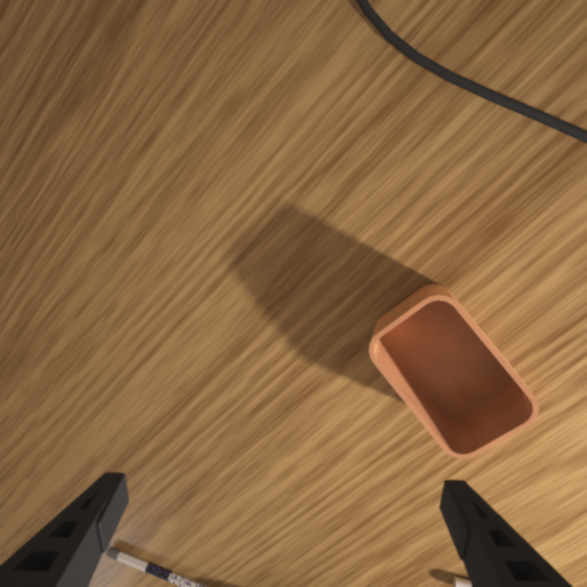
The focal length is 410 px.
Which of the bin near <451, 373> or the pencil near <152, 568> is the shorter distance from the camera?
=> the bin
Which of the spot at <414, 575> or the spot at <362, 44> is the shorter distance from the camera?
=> the spot at <362, 44>
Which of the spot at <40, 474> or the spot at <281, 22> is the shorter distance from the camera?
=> the spot at <281, 22>
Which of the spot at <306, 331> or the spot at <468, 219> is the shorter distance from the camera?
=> the spot at <468, 219>
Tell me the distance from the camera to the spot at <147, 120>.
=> 332 mm
